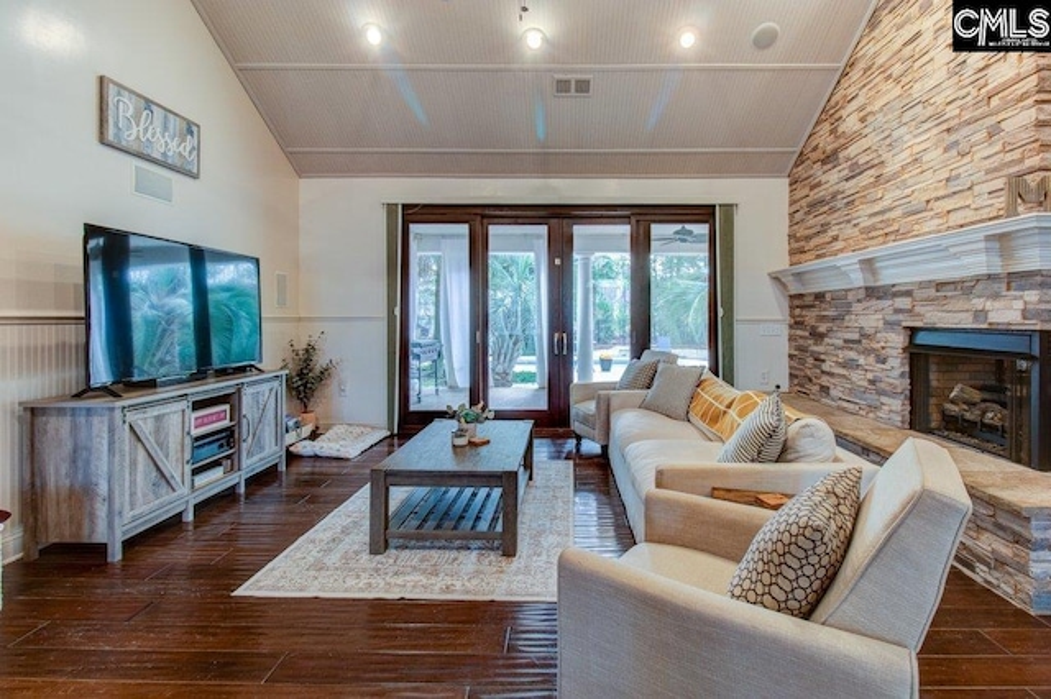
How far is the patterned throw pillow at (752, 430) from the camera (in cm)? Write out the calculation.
Edge pixels: (778, 394), (726, 463)
Actual span: about 35.3 cm
Span in the image = sqrt((778 - 726)^2 + (463 - 394)^2) = 86 px
Focal length: about 560 px
Depth = focal length * actual span / span in the image = 560 * 35.3 / 86 = 229.9 cm
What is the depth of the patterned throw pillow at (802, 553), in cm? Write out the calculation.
Edge pixels: (849, 467), (767, 609)
Actual span: about 35.2 cm
Span in the image = sqrt((849 - 767)^2 + (609 - 467)^2) = 164 px
Depth = focal length * actual span / span in the image = 560 * 35.2 / 164 = 120.2 cm
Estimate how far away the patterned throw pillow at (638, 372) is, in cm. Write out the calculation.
Edge pixels: (618, 388), (658, 360)
Actual span: about 42.5 cm
Span in the image = sqrt((658 - 618)^2 + (388 - 360)^2) = 49 px
Depth = focal length * actual span / span in the image = 560 * 42.5 / 49 = 485.7 cm
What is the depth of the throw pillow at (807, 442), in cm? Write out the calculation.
Edge pixels: (783, 445), (837, 445)
Actual span: about 22.1 cm
Span in the image = 837 - 783 = 54 px
Depth = focal length * actual span / span in the image = 560 * 22.1 / 54 = 229.2 cm
